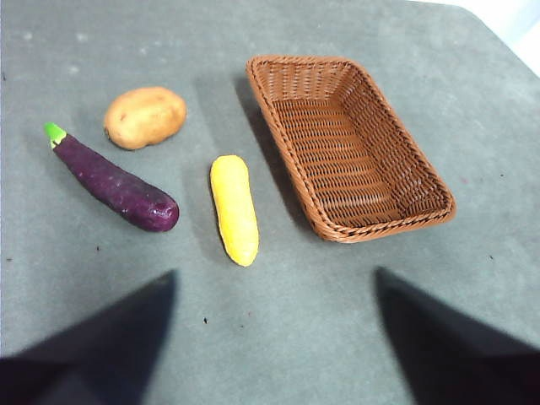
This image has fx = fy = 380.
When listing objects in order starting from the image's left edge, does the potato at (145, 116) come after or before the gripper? Before
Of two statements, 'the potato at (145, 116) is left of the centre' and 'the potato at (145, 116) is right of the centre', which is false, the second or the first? The second
